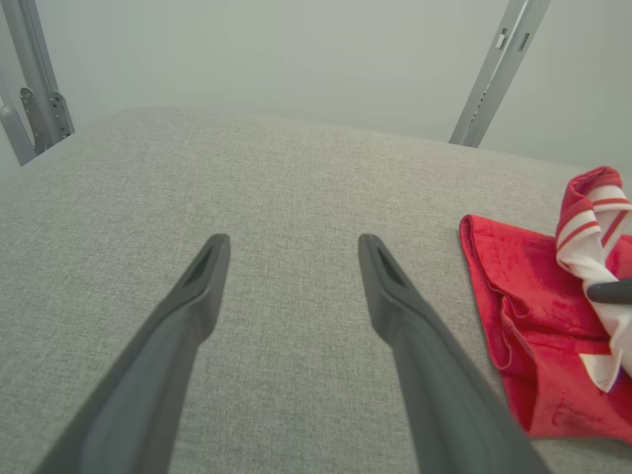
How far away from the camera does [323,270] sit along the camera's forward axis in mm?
230

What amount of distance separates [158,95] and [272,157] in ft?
1.839

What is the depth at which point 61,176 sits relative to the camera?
275mm

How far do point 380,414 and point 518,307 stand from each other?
0.380 ft

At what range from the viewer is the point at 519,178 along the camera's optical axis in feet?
1.307

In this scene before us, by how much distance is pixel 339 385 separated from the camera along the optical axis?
0.180 meters

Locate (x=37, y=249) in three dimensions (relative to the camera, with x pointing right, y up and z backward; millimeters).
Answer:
(-196, -9, -204)

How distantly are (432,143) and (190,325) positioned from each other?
0.450 meters

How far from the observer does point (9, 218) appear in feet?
0.735

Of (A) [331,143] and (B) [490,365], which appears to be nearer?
(B) [490,365]

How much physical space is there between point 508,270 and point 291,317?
16.0cm

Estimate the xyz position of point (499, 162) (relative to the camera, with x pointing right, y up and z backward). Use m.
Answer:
(0.236, 0.097, -0.434)

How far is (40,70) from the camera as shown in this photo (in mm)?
663

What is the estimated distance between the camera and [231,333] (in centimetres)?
18.7

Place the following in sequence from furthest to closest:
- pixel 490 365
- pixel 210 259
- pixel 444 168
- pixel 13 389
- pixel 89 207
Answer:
pixel 444 168 → pixel 89 207 → pixel 490 365 → pixel 13 389 → pixel 210 259

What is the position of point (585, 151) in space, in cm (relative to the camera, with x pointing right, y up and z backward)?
(65.0, 20.8, -81.2)

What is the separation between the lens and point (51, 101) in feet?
2.336

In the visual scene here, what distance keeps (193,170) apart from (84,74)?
65.2cm

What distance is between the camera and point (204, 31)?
63.9 centimetres

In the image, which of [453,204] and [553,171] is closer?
[453,204]

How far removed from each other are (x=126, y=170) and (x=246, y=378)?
232 millimetres

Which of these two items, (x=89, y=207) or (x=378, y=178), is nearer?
(x=89, y=207)

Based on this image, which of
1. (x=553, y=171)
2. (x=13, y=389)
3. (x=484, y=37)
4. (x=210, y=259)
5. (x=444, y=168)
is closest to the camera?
(x=210, y=259)
